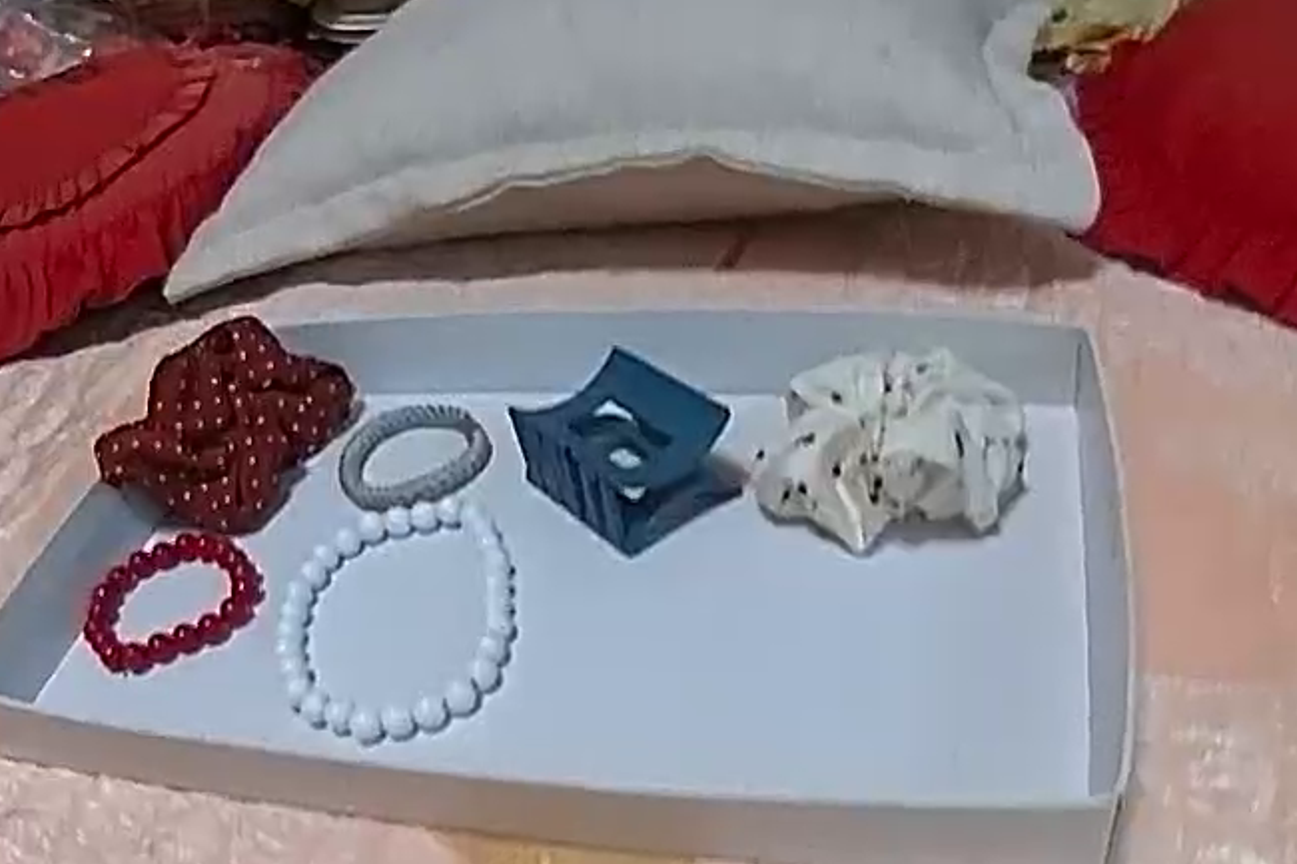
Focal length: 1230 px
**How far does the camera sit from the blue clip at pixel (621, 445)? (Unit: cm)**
41.0 cm.

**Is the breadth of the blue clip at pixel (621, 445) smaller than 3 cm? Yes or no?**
No.

